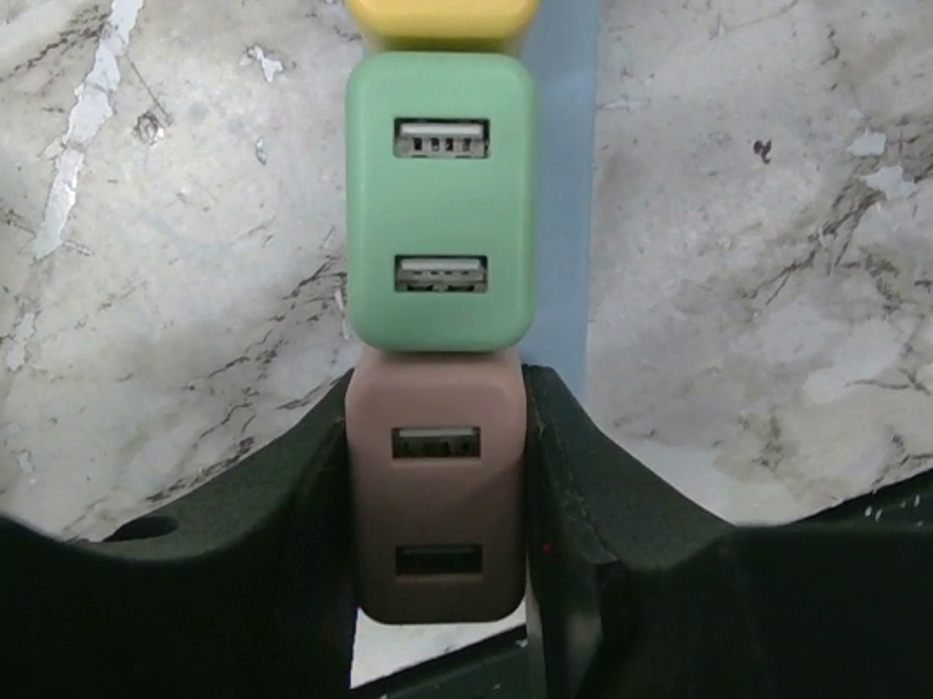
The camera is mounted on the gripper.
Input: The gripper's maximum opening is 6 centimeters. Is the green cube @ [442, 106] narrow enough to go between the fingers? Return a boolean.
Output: true
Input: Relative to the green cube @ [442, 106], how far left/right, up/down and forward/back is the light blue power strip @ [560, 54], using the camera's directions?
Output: right by 1.9 centimeters / up by 2.0 centimeters / forward by 4.2 centimeters
